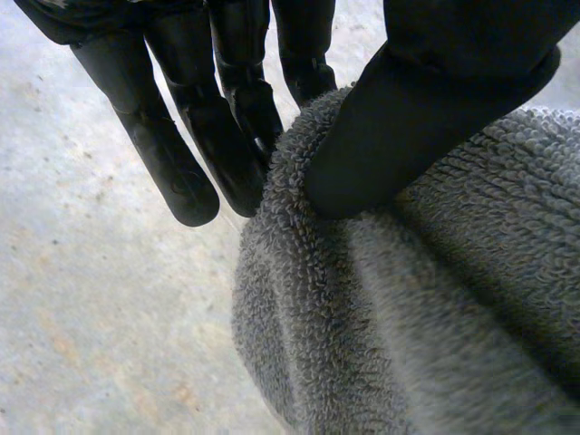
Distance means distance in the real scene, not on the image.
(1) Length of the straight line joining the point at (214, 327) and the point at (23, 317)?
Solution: Around 302 mm, point to point.
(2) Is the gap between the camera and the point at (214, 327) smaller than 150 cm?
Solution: Yes
